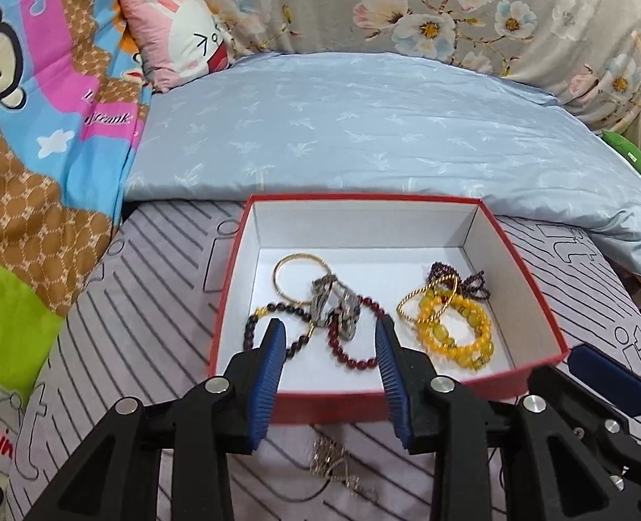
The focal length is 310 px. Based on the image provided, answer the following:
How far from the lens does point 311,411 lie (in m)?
0.168

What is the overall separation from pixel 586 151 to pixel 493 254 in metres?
0.682

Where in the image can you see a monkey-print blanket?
(8,117)

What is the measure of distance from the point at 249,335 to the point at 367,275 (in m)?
0.123

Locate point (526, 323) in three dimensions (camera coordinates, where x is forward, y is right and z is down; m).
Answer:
(0.206, 0.163, 0.052)

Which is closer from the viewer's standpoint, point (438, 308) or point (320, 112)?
point (438, 308)

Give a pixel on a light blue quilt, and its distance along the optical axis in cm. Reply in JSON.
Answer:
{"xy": [370, 133], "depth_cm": 45.5}

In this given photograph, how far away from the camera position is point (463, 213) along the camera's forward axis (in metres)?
0.292

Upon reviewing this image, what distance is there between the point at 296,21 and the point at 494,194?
88.5 cm

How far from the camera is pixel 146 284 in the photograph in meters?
0.274

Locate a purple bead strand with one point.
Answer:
(471, 283)

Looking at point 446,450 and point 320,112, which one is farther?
point 320,112

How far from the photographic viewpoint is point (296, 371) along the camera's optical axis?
222 mm

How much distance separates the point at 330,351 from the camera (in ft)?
0.771

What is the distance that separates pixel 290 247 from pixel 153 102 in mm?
573

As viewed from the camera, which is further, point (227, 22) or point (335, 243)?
point (227, 22)

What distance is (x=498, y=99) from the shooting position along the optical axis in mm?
740

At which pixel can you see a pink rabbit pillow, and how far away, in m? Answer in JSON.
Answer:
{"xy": [176, 36], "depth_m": 0.602}

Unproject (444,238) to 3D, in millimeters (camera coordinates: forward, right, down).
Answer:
(314, 132, -22)

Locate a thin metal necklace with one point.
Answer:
(334, 461)

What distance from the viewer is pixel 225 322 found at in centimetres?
18.8

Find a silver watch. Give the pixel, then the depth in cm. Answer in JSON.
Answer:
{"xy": [334, 303], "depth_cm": 26.7}

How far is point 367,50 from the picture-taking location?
2.893 feet
